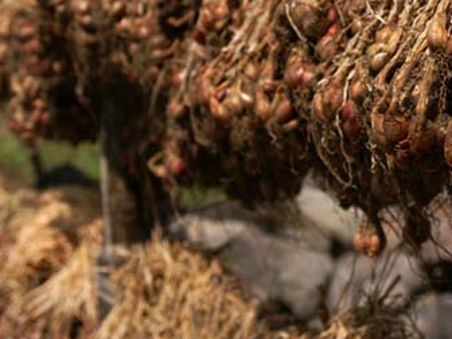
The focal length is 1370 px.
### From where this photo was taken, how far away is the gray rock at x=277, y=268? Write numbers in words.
three hundred eighty-three centimetres

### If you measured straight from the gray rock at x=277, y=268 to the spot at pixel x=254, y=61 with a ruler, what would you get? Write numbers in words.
one hundred sixty-two centimetres

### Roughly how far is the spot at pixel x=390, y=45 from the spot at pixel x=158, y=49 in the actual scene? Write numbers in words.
seventy-two centimetres

